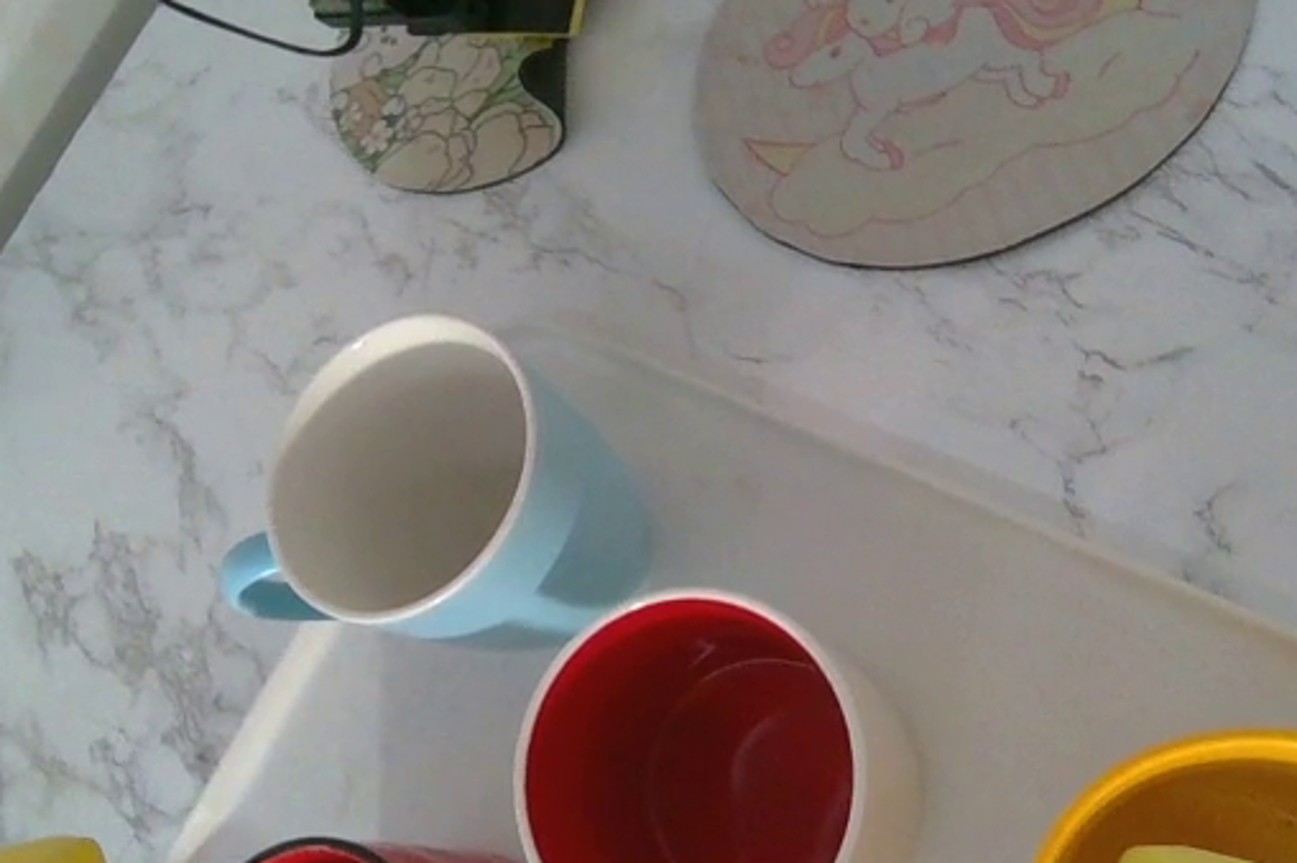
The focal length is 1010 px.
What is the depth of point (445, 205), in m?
0.424
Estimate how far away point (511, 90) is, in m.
0.424
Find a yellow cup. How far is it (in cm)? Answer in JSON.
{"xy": [1282, 805], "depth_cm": 23.1}
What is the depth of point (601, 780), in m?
0.272
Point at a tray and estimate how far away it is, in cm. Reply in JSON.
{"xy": [1040, 657], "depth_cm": 27.2}
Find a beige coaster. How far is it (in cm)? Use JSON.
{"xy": [948, 65], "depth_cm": 34.0}
